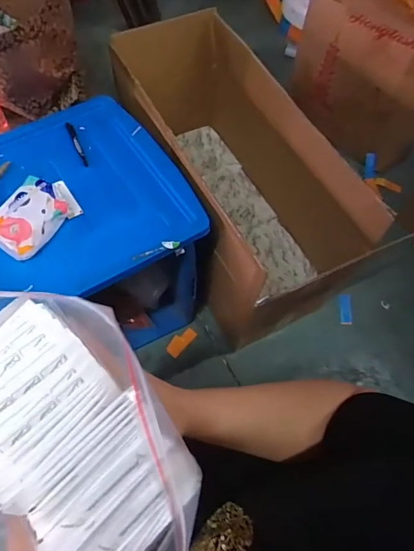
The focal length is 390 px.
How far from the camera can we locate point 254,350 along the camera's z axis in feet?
3.456

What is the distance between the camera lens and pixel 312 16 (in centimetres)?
131.6

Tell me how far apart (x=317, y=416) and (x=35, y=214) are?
54.4cm

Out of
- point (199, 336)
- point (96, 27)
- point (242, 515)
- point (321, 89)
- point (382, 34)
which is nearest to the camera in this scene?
point (242, 515)

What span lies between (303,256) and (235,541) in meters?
0.890

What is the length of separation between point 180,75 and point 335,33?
515mm

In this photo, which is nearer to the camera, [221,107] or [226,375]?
[226,375]

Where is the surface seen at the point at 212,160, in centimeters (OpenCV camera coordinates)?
(1.6, -37.7, 127.6)

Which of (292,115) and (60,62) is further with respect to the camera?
(292,115)

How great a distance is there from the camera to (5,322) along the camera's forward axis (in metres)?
0.288

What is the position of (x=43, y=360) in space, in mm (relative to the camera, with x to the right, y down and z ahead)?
(-113, 59, 261)

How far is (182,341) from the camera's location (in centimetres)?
106.9

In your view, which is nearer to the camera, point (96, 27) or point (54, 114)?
point (54, 114)

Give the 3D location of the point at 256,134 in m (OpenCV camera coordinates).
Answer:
(0.146, -0.422, 1.164)

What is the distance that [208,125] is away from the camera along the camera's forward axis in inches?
52.70

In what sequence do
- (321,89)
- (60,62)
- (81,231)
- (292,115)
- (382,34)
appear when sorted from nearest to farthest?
(81,231)
(60,62)
(292,115)
(382,34)
(321,89)

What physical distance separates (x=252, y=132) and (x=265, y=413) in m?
0.971

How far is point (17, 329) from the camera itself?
280mm

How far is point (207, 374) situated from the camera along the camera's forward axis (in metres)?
1.068

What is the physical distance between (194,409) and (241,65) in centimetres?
100.5

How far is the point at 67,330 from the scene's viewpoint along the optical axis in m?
0.274

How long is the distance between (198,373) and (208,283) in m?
0.254

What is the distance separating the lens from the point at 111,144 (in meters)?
0.817
